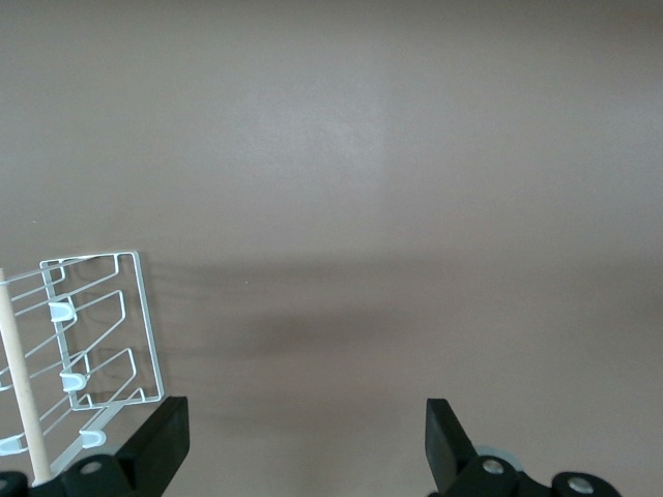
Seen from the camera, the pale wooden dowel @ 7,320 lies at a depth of 40.7 centimeters.
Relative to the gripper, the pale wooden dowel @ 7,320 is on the left.
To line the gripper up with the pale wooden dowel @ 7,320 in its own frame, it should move 32.4 centimeters left and 2.8 centimeters down.
